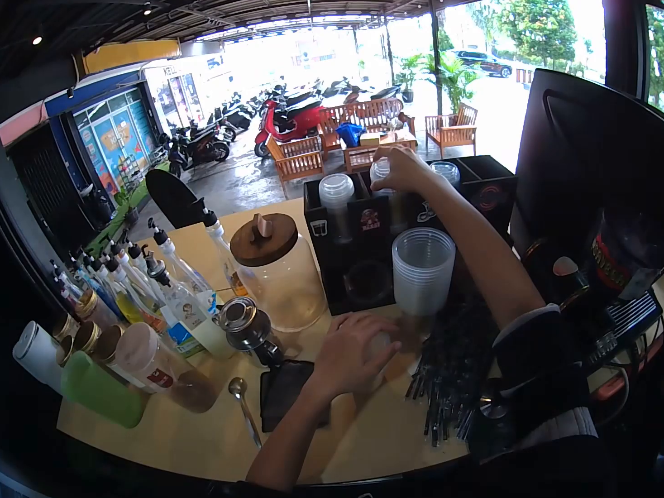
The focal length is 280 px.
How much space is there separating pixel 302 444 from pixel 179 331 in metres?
0.380

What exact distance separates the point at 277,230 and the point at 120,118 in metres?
8.692

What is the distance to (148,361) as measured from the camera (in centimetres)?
32.7

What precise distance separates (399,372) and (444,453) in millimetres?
173

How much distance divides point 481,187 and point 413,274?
0.723 feet

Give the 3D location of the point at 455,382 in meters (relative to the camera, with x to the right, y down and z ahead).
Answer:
(0.205, 0.222, 0.393)

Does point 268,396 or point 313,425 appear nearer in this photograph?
point 313,425

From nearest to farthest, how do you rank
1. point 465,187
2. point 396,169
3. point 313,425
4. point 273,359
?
point 313,425, point 396,169, point 465,187, point 273,359

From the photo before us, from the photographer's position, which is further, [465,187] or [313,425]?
[465,187]

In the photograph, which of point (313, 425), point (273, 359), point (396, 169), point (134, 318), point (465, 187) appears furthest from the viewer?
point (134, 318)

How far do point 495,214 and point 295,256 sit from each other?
1.533ft

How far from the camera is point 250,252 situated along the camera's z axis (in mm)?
447

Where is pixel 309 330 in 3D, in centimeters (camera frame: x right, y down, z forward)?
(-4.8, 16.9, 56.1)

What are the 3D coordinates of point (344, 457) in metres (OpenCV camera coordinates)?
(0.014, 0.333, 0.353)

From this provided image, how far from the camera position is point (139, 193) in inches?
187.05

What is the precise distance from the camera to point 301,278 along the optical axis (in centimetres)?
65.2

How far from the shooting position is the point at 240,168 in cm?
512.1

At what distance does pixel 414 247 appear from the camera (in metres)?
0.407

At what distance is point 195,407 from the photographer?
1.418ft

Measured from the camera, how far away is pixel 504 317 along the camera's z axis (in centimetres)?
25.2

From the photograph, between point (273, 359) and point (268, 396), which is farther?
point (273, 359)

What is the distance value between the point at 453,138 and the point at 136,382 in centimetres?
453.6

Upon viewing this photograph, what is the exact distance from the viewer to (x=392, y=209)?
49.1 cm
